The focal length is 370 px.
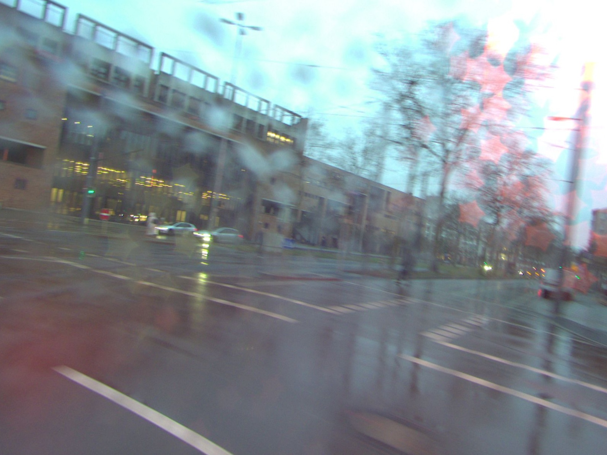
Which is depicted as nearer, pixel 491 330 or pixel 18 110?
pixel 491 330

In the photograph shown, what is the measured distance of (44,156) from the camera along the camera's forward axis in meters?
38.7

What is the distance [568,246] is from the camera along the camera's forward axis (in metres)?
16.0

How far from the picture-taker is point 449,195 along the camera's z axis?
90.9ft

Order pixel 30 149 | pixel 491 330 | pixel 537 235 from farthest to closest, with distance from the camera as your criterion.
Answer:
pixel 537 235, pixel 30 149, pixel 491 330

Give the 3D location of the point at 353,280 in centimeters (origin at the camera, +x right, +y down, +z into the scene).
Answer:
(216, 219, 1606)

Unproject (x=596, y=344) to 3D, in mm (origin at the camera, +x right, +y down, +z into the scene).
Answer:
(8235, 3181, 10006)

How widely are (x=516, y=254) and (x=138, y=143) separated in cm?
6680

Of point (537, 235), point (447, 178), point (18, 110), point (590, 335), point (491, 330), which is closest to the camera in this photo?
point (491, 330)

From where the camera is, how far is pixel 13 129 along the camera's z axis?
3709cm

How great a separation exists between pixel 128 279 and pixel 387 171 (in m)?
38.9

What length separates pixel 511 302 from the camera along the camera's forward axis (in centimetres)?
1767

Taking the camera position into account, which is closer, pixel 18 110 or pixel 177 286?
pixel 177 286

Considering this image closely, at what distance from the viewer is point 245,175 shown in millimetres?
27170

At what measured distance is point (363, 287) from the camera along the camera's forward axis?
1378 cm

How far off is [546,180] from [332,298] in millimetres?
42552

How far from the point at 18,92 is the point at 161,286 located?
39.4m

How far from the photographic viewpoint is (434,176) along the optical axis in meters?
33.0

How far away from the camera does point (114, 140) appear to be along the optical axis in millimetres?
41169

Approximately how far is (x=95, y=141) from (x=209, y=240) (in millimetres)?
17985

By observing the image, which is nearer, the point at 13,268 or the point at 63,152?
the point at 13,268

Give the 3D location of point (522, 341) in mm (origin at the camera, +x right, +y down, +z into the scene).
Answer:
(5175, 2591, 8505)

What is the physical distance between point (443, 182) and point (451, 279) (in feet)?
24.5
